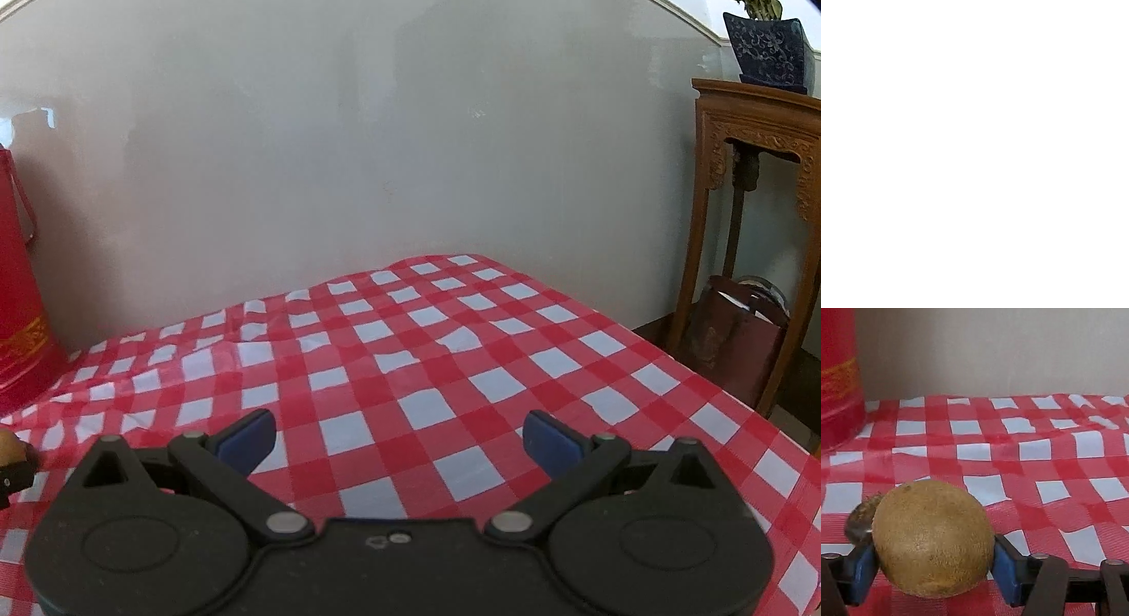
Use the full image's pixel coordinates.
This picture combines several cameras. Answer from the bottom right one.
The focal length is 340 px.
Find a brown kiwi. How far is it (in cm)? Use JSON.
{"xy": [934, 539], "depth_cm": 11.5}
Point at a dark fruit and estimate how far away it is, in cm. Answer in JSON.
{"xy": [862, 522], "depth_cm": 20.1}
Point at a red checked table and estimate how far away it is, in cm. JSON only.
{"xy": [1093, 481], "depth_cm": 26.7}
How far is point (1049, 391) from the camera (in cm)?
44.7
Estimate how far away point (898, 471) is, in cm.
27.6
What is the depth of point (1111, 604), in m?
0.07
